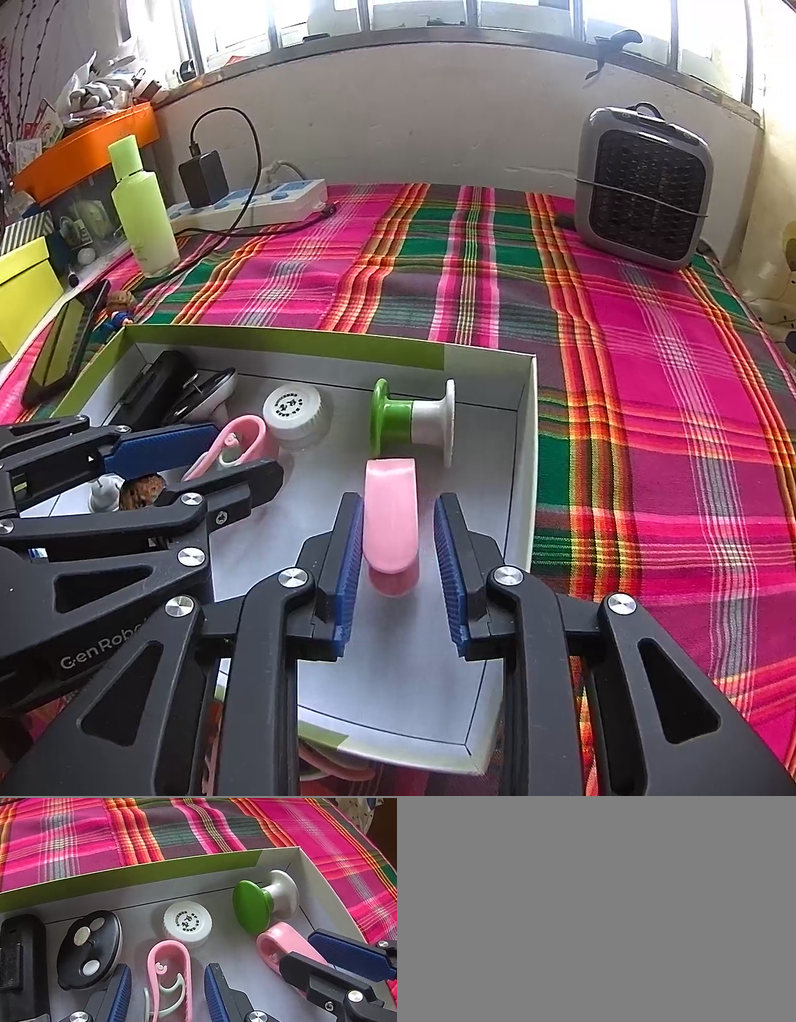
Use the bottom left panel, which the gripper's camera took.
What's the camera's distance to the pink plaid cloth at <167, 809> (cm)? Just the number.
22.6
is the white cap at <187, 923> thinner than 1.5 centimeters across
no
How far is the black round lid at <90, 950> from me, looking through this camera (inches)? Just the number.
4.5
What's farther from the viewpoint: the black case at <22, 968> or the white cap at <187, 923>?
white cap
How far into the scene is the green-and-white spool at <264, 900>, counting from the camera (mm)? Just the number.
129
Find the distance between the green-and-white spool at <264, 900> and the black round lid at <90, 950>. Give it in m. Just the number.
0.096
